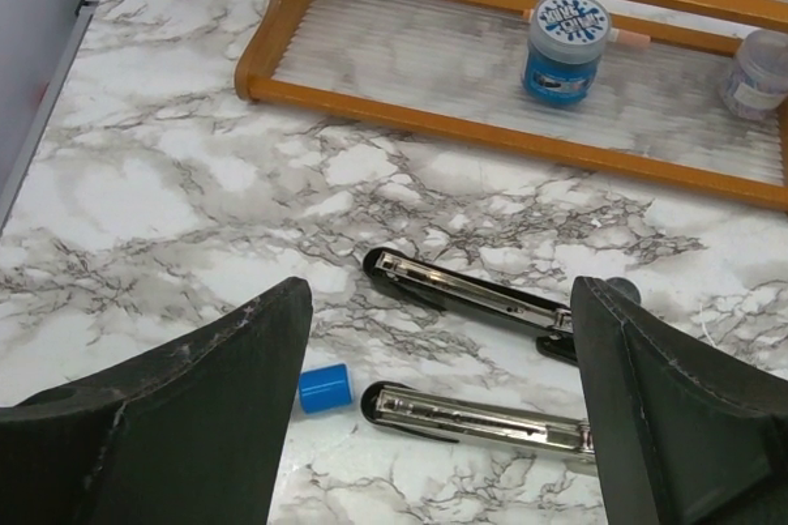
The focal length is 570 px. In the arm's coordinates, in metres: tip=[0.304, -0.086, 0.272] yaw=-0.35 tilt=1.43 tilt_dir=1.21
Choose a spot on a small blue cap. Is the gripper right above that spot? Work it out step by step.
Small blue cap: pixel (325, 381)
Where the gripper would land: (426, 455)
Offset right in the image ≈ -0.066 m
Offset up in the image ≈ 0.040 m
Image right, in the arm's axes = (cos(yaw), sin(yaw)) = (cos(-0.35), sin(-0.35)) = (0.939, -0.343)
Image up, in the arm's axes = (-sin(yaw), cos(yaw)) = (0.343, 0.939)
Move = offset right × image right + offset up × image up = -0.066 × (0.939, -0.343) + 0.040 × (0.343, 0.939) = (-0.048, 0.060) m
Goal = tip + move = (0.304, -0.086) + (-0.048, 0.060) = (0.256, -0.026) m
Distance to move = √((-0.048)² + 0.060²) = 0.077 m
Lined up (within 0.02 m)? 0.077 ≥ 0.02, so no
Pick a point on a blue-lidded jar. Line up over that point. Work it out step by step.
Blue-lidded jar: pixel (570, 21)
Where the gripper would land: (426, 455)
Offset right in the image ≈ 0.107 m
Offset up in the image ≈ 0.315 m
Image right, in the arm's axes = (cos(yaw), sin(yaw)) = (cos(-0.35), sin(-0.35)) = (0.939, -0.343)
Image up, in the arm's axes = (-sin(yaw), cos(yaw)) = (0.343, 0.939)
Move = offset right × image right + offset up × image up = 0.107 × (0.939, -0.343) + 0.315 × (0.343, 0.939) = (0.209, 0.259) m
Goal = tip + move = (0.304, -0.086) + (0.209, 0.259) = (0.513, 0.173) m
Distance to move = √(0.209² + 0.259²) = 0.333 m
Lined up before moving (within 0.02 m)? 0.333 ≥ 0.02, so no
